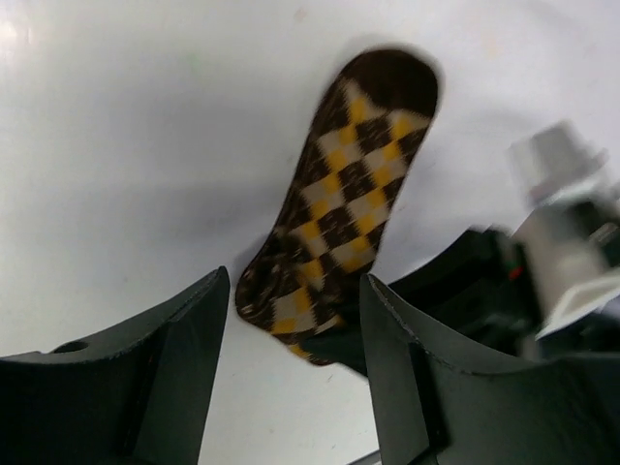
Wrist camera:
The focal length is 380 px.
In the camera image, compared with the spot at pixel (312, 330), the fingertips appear higher.
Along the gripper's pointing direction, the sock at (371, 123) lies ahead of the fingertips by 12 cm.
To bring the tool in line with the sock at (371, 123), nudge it right.
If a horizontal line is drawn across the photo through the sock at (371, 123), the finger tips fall below it.
